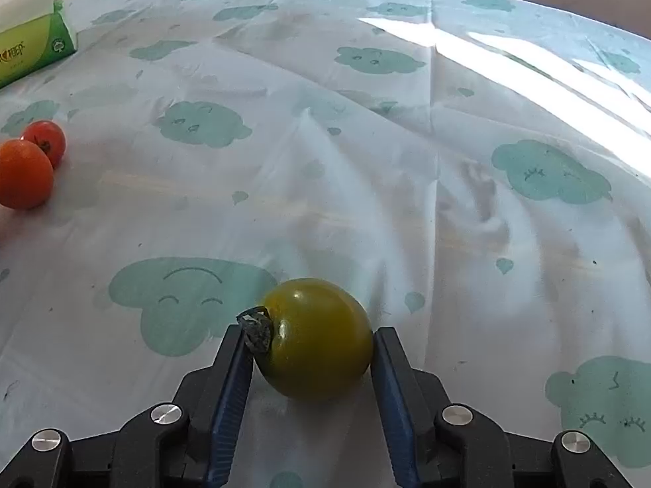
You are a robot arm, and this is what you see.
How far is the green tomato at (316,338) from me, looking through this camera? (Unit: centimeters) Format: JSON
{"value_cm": 10.5}
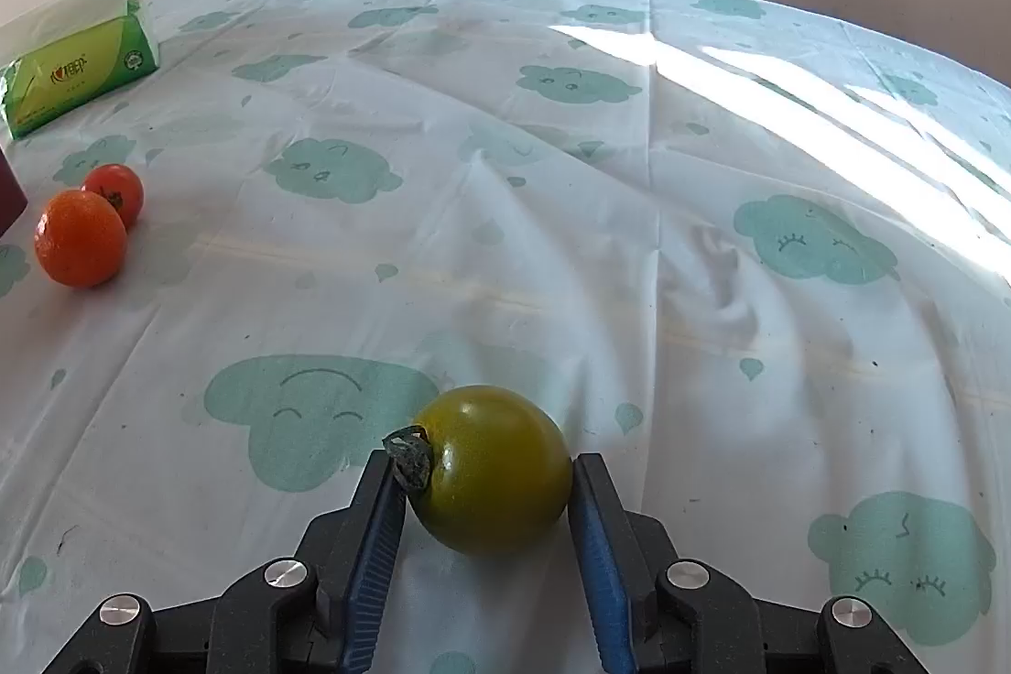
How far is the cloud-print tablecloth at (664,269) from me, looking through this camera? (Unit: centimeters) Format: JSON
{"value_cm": 17.8}
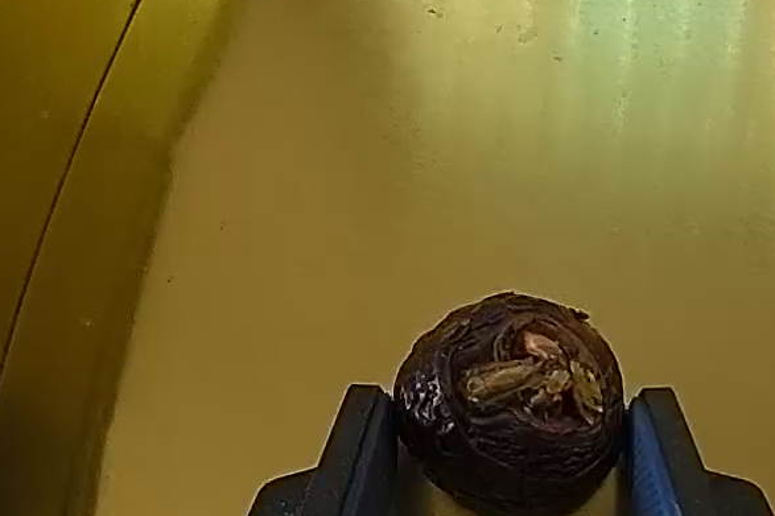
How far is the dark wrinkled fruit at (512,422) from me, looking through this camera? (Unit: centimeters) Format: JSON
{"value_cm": 10.9}
